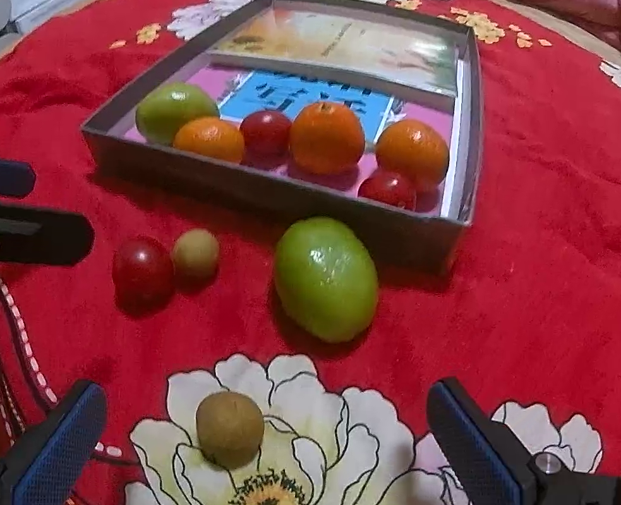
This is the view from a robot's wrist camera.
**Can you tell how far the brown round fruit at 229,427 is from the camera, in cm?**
12.6 cm

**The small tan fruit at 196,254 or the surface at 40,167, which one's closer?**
The small tan fruit at 196,254

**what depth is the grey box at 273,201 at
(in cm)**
18.7 cm

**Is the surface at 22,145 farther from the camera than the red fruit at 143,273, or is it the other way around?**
The surface at 22,145

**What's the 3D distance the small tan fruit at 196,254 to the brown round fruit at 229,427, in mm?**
82 mm

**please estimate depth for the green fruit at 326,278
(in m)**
0.154 m

